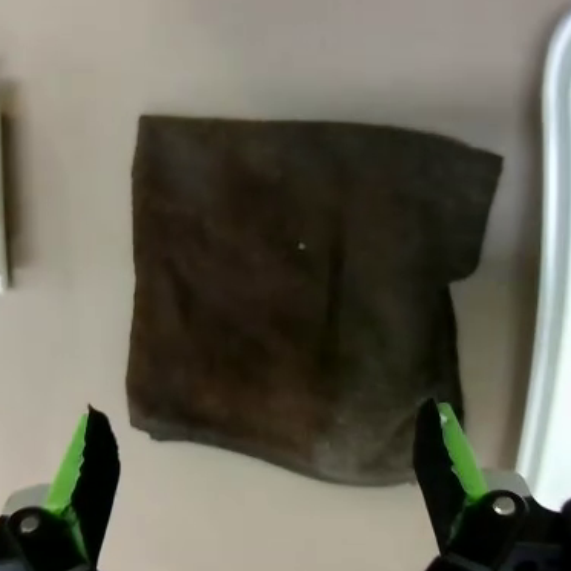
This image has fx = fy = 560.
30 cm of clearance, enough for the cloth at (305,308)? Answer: Yes.
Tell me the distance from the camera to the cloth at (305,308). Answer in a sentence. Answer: The cloth at (305,308) has a depth from the camera of 24.6 cm.
